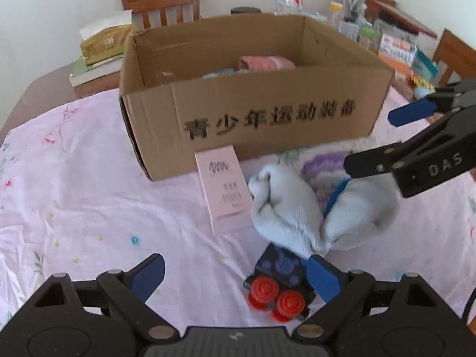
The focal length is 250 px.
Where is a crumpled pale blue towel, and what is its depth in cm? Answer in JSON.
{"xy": [290, 207], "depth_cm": 16.9}
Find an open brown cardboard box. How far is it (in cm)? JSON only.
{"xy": [256, 105], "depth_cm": 21.8}
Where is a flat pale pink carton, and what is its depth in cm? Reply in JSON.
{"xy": [224, 187], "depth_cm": 21.6}
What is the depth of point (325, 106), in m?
0.240
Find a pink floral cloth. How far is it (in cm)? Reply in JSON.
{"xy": [69, 190], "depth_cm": 25.1}
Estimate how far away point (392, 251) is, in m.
0.206
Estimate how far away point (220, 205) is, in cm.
20.5
